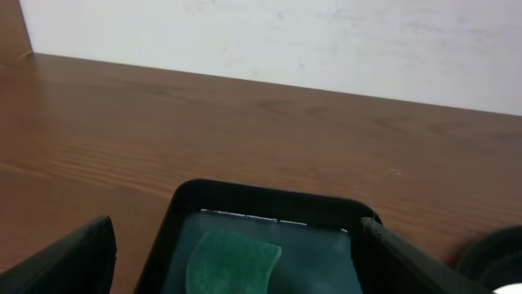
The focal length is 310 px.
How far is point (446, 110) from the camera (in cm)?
55.7
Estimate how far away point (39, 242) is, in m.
0.27
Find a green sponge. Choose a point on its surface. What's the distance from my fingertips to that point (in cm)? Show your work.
Where the fingertips would meet: pixel (231, 233), depth: about 9.5 cm
Green sponge: pixel (233, 260), depth: about 23.3 cm
Forward = object depth - fingertip depth = 23.3 - 9.5 = 13.8 cm
Right of the fingertips: about 0.0 cm
Down from the fingertips: about 7.0 cm
Straight-line distance = sqrt(forward^2 + right^2 + down^2) = sqrt(13.8^2 + 0.0^2 + 7.0^2) = 15.5 cm
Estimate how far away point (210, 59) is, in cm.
58.5
